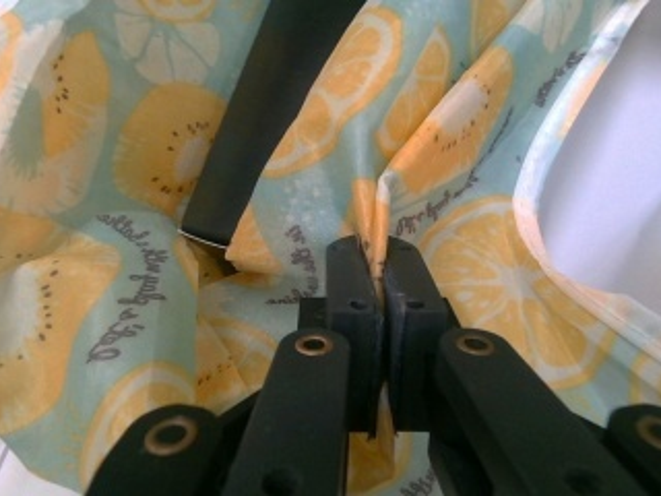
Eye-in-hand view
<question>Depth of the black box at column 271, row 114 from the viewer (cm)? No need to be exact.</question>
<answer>12 cm</answer>
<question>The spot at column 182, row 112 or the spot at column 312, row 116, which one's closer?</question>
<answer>the spot at column 312, row 116</answer>
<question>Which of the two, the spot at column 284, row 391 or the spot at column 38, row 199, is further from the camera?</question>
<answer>the spot at column 38, row 199</answer>
